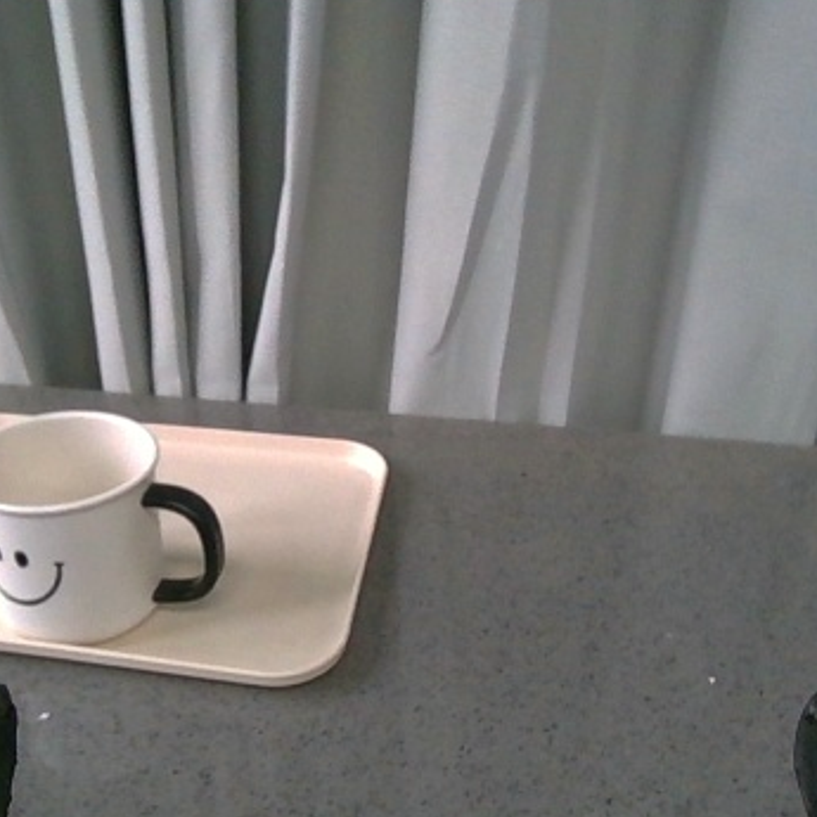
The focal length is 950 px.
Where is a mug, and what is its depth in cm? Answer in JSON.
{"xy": [53, 519], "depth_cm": 42.1}
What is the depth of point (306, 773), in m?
0.403
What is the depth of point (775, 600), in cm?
50.3
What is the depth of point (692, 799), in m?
0.390
